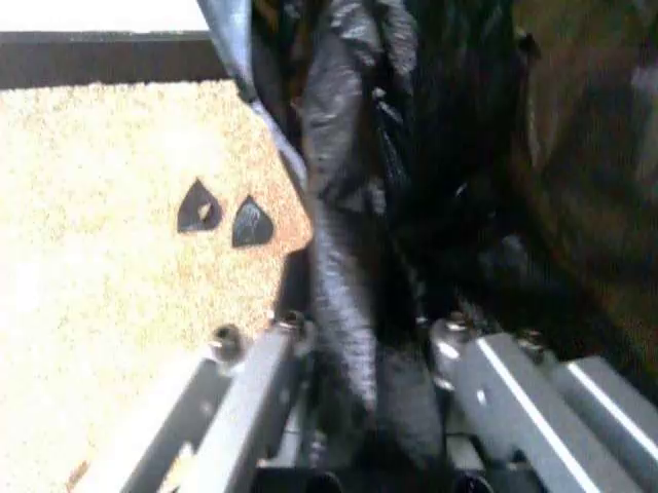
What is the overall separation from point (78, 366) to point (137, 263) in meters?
0.09

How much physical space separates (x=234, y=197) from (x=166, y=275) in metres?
0.10

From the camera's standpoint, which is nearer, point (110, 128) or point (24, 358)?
point (24, 358)

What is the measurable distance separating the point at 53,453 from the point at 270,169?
11.25 inches

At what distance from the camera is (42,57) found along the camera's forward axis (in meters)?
0.34

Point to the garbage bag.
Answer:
(350, 155)

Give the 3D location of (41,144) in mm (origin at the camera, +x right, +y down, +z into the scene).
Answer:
(-302, -84, 346)

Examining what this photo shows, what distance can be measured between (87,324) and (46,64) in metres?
0.22

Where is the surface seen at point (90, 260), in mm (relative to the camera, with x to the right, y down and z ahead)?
(-234, 7, 325)

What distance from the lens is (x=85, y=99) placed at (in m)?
0.37

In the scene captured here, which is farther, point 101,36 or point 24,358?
point 101,36

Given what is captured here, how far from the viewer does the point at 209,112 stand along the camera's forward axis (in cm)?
40.6

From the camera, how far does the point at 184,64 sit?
0.40m

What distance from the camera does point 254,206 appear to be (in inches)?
14.99

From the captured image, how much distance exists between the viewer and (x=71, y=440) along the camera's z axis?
0.28 meters

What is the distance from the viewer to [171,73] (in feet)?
1.31

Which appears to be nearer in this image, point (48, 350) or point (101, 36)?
point (48, 350)

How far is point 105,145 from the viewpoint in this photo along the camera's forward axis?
36.3 cm
